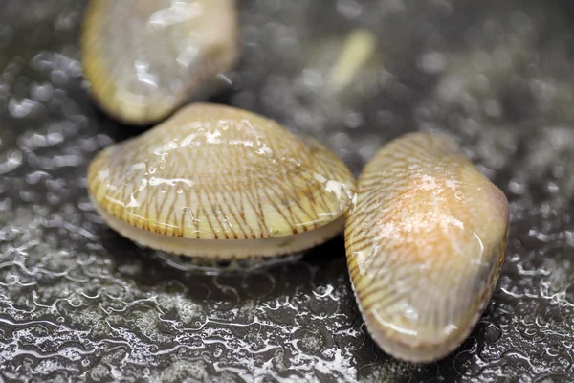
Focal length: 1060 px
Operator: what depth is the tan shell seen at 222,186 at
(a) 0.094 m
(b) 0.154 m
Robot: b
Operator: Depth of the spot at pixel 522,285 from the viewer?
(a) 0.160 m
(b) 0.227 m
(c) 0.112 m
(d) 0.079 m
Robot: a
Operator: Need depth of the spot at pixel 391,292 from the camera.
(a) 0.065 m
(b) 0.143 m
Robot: b
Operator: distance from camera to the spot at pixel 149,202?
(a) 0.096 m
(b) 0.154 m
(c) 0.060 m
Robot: b
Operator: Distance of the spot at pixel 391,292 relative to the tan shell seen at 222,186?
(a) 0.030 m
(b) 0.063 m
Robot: a
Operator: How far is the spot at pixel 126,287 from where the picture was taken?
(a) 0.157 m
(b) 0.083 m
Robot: a
